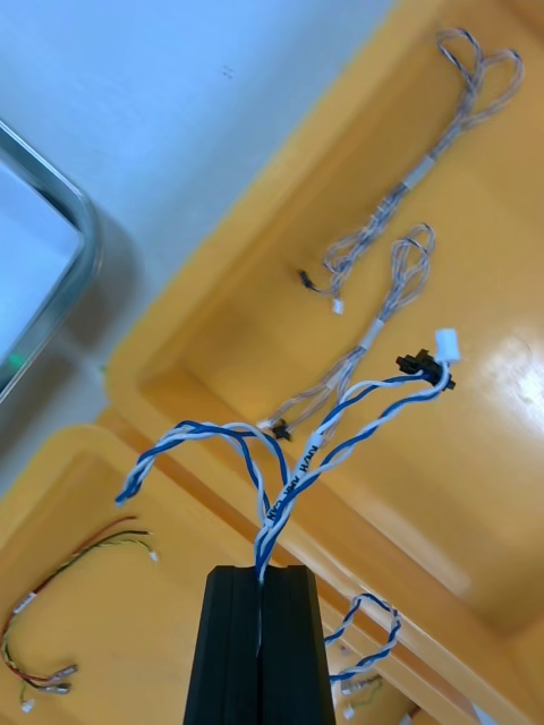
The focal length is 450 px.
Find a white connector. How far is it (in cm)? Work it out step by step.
Location: (445, 342)
Edges: (436, 346), (459, 346)
Apparent size = 459 - 436 = 23 px
True size: about 1.4 cm
Distance from the camera = focal length * true size / apparent size = 450 * 1.4 / 23 = 27.4 cm
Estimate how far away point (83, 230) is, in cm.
24.9
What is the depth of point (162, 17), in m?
0.25
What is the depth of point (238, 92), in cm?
25.1
